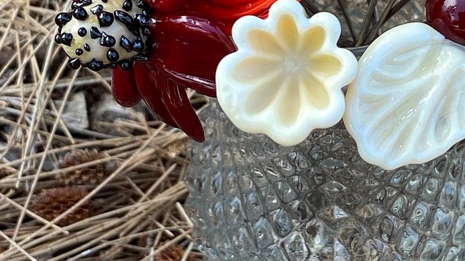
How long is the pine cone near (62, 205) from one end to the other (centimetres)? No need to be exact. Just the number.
2
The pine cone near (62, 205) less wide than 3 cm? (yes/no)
yes
